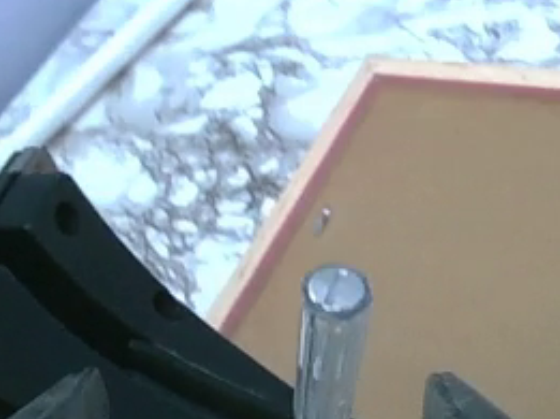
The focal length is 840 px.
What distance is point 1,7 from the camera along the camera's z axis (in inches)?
33.46

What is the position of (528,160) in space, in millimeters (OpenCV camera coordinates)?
(141, -27, 478)

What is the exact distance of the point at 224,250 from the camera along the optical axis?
1.846 ft

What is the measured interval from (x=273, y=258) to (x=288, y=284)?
2.2 centimetres

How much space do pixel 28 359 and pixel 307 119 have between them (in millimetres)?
451

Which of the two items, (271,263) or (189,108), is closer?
(271,263)

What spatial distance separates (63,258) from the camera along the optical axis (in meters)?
0.184

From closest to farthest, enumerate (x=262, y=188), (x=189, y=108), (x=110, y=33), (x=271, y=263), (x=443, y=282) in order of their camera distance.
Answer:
(x=443, y=282)
(x=271, y=263)
(x=262, y=188)
(x=189, y=108)
(x=110, y=33)

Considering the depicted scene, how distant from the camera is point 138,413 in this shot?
18.1 cm

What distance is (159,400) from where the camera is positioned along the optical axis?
0.608 ft

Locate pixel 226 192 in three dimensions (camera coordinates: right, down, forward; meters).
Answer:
(-0.037, -0.011, 0.598)

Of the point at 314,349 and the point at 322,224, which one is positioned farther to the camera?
the point at 322,224

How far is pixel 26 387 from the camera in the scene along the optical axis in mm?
167

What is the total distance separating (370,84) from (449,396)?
1.510 ft

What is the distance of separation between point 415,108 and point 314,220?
0.098 meters

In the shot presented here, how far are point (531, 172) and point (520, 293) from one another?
7.8cm

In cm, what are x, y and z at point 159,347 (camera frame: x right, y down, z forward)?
(-2.8, 3.2, 19.4)

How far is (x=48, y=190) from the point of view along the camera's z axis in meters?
0.186

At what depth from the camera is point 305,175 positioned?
21.25 inches

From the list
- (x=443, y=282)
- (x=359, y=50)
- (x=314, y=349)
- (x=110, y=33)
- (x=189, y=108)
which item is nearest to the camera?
(x=314, y=349)

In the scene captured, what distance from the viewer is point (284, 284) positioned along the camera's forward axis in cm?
50.5

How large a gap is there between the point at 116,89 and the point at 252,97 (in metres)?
0.157

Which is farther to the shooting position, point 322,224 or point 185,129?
point 185,129
